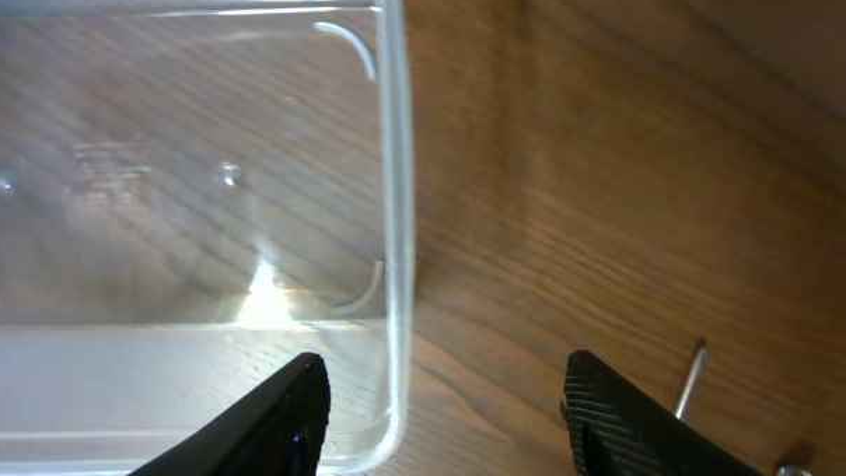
The TCP must translate sideways to align with the container seen at 205,247, by 12.3 cm left.
The container seen at 205,247 lies ahead of the gripper tips, along the gripper axis, by 13.8 cm.
